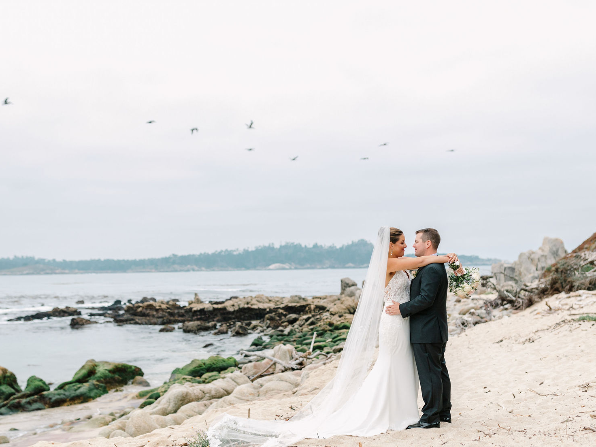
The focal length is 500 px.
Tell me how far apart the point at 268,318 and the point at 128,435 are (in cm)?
2642

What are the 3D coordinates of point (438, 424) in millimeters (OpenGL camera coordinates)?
(1640, -2377, -5891)

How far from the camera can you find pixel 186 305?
46.1 metres

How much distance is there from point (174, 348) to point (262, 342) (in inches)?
193

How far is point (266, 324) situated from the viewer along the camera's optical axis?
3287 centimetres

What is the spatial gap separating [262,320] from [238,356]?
517 inches

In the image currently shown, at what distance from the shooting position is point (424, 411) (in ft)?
19.4

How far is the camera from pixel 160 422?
9.30 meters

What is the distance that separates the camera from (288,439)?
565 cm

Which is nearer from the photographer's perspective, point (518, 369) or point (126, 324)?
point (518, 369)

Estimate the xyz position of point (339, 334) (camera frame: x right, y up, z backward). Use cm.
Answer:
(190, -515, -2291)

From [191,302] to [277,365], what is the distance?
31234 mm

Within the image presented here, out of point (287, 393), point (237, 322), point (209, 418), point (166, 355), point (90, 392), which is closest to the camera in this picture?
point (209, 418)

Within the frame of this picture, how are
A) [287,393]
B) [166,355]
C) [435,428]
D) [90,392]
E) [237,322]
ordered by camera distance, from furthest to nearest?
[237,322], [166,355], [90,392], [287,393], [435,428]

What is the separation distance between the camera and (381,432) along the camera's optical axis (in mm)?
5662

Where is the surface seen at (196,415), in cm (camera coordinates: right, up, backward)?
(-206, -391, -983)

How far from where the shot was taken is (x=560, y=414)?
6.22m

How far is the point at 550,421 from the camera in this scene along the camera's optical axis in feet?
19.6

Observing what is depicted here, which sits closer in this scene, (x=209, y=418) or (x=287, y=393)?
(x=209, y=418)

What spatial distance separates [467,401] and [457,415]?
1.11m

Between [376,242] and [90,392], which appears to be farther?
[90,392]

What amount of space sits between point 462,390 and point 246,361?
11.5m

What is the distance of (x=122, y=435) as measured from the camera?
8530 mm
